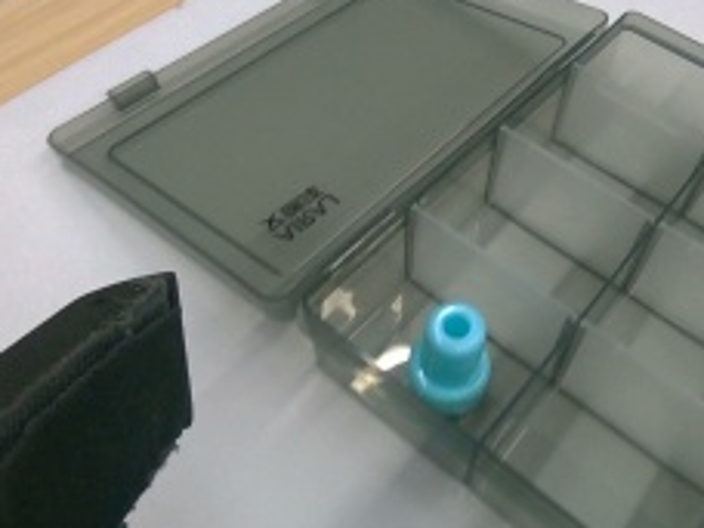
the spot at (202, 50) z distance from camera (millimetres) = 308
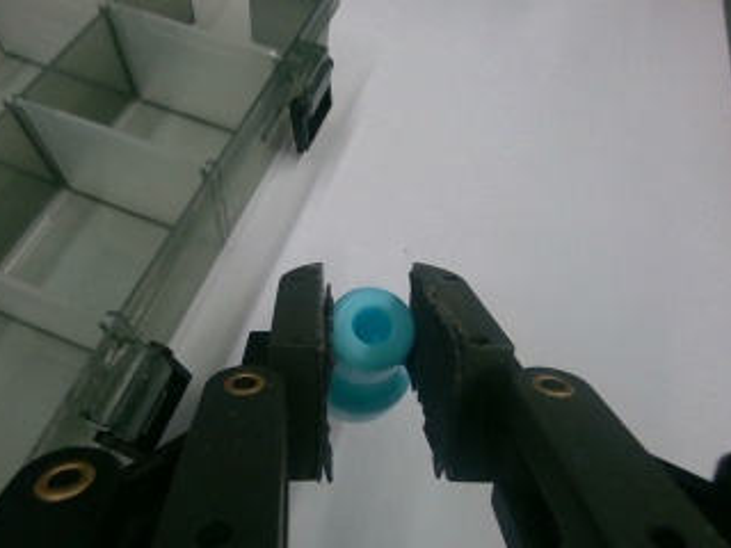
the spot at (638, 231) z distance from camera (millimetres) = 202
